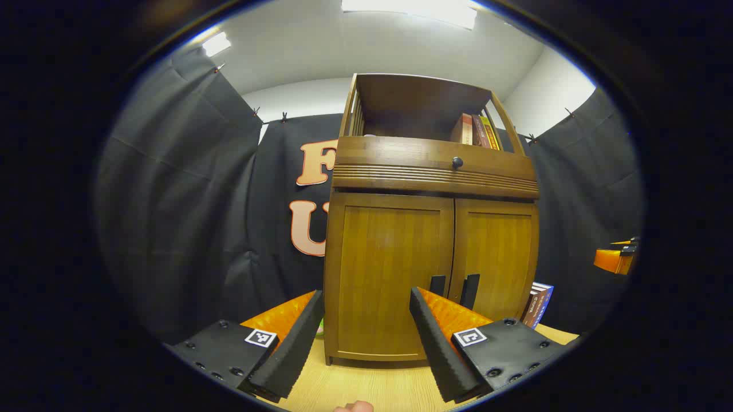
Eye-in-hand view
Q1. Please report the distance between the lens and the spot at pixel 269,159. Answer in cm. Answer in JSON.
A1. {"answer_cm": 106.9}

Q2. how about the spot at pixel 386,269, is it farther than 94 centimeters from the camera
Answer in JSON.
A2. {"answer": false}

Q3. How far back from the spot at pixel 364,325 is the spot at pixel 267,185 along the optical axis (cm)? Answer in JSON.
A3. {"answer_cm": 67.5}

